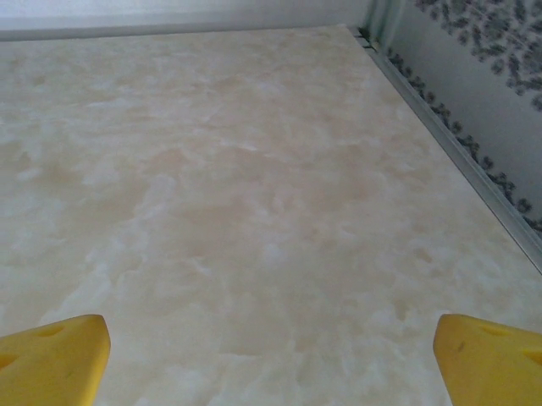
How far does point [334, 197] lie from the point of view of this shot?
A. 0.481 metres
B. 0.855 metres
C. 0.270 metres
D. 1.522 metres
C
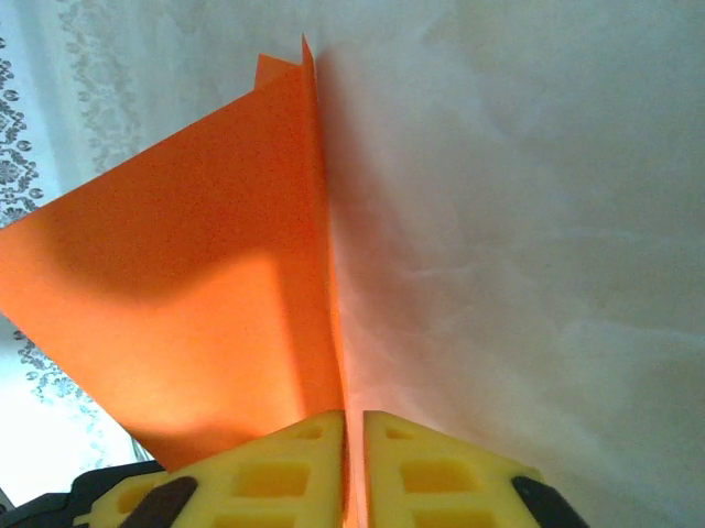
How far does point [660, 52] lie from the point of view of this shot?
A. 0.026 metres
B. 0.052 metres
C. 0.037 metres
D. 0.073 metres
B
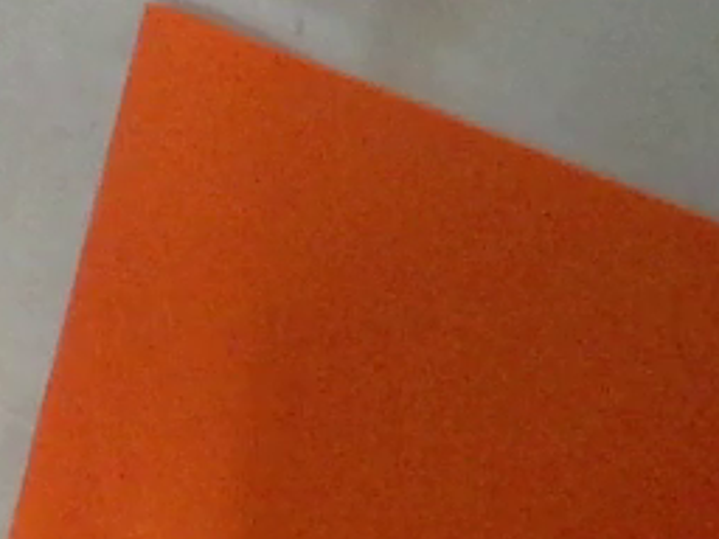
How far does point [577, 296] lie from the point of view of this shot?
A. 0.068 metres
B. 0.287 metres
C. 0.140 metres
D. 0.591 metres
A
